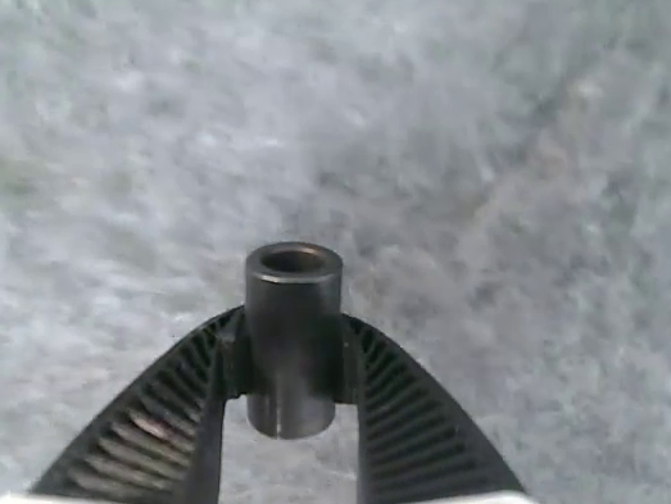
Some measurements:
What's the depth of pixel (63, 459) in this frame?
8.3 cm
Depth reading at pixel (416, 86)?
12.4 cm
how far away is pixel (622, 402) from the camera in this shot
14.5 cm
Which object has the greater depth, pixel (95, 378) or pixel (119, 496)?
pixel (95, 378)
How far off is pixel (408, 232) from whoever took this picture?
13.2 cm
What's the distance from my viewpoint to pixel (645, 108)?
12.6 cm
